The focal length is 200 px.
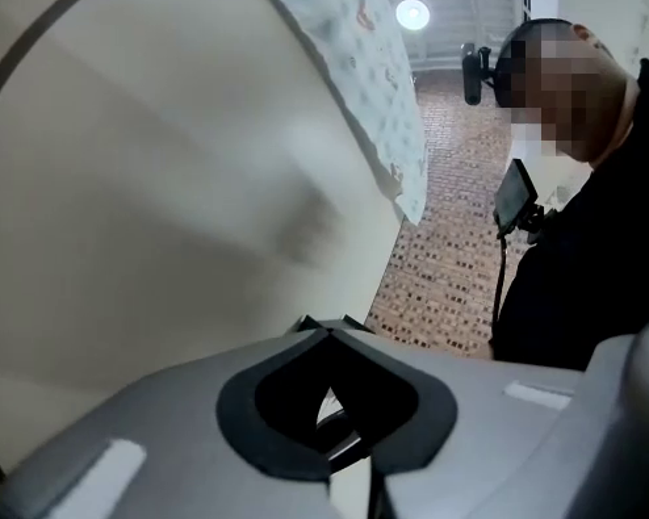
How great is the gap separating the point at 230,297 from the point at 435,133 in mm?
3607

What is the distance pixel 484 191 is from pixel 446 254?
1.064 meters

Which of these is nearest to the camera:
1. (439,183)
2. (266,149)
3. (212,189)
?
(212,189)

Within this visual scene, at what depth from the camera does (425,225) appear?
95.99 inches

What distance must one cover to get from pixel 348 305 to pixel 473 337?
2.208 m

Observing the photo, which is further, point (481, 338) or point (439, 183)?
point (439, 183)

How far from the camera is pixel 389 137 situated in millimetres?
413

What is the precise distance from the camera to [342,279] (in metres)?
0.462

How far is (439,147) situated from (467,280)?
201.5cm

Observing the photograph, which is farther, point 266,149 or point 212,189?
point 266,149

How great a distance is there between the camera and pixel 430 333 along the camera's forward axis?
6.845ft

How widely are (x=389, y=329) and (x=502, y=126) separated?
3.471 metres

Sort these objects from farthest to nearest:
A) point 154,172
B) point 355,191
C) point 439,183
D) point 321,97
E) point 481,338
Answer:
1. point 439,183
2. point 481,338
3. point 355,191
4. point 321,97
5. point 154,172

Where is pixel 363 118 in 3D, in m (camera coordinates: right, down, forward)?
(0.074, -0.266, 0.317)

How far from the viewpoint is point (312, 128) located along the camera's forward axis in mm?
256

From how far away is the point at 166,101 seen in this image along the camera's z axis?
0.117m

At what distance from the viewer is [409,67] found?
0.418 m

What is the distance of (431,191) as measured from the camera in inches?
97.31

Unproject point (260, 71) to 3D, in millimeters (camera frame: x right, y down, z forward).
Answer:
(-78, -218, 167)

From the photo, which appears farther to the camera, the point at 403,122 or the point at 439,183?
the point at 439,183

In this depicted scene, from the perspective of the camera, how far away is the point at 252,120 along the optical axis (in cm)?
18.8

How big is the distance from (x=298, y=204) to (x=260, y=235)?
7.7cm

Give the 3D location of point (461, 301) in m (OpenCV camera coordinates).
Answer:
(1.554, 0.518, 2.006)
